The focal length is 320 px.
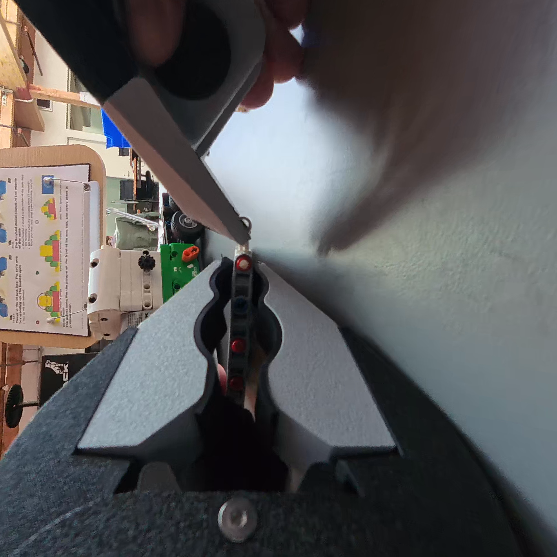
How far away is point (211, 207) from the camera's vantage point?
0.115 m

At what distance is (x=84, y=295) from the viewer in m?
0.492

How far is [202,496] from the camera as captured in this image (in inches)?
1.92

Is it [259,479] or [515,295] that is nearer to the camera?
[515,295]

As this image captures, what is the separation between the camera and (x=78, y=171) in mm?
499

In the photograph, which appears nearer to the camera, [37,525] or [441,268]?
[37,525]

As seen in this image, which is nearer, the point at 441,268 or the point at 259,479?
the point at 441,268

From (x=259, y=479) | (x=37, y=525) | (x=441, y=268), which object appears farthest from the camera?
(x=259, y=479)

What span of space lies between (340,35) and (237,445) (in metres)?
0.152

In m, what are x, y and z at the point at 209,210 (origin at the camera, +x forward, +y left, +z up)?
(0.116, 0.026, 0.024)

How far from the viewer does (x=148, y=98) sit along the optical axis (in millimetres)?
94

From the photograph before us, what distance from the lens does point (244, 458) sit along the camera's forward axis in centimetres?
11.8

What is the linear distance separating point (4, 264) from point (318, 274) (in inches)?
24.94

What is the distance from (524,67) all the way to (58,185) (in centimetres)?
61.3

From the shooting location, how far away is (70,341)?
0.497m

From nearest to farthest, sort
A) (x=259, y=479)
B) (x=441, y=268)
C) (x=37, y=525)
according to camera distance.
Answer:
(x=37, y=525), (x=441, y=268), (x=259, y=479)

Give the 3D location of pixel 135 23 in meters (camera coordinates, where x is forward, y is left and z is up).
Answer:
(0.088, 0.040, 0.069)

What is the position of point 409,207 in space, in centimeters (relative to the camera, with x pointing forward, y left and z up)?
(8.6, -3.2, 1.7)

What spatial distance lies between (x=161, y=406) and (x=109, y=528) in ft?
0.084

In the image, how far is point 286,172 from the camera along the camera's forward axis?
0.149 metres

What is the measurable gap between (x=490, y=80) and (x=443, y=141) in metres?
0.012

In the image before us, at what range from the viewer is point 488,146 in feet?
0.230
